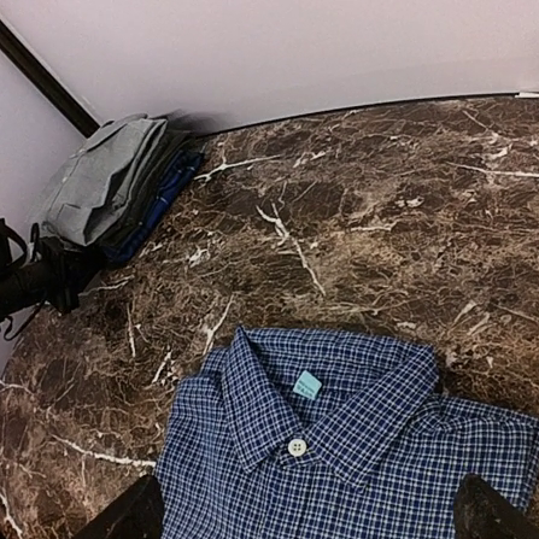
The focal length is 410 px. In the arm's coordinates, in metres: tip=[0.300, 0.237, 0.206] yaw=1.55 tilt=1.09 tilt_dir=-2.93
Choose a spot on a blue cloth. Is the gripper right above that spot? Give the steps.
Blue cloth: at (357, 507)
Where the gripper would land: (417, 517)
Error right in the picture ~ -0.037 m
Error up in the picture ~ 0.009 m
Picture right, in the arm's axes = (cos(yaw), sin(yaw)) = (cos(1.55), sin(1.55)) = (0.021, 1.000)
Picture up, in the arm's axes = (-sin(yaw), cos(yaw)) = (-1.000, 0.021)
Move = error right * picture right + error up * picture up = -0.037 * (0.021, 1.000) + 0.009 * (-1.000, 0.021) = (-0.010, -0.037) m
Target = tip + move = (0.300, 0.237) + (-0.010, -0.037) = (0.290, 0.200) m
Distance to move = sqrt((-0.010)**2 + (-0.037)**2) = 0.038 m
Lined up (within 0.02 m)? 0.038 >= 0.02, so no
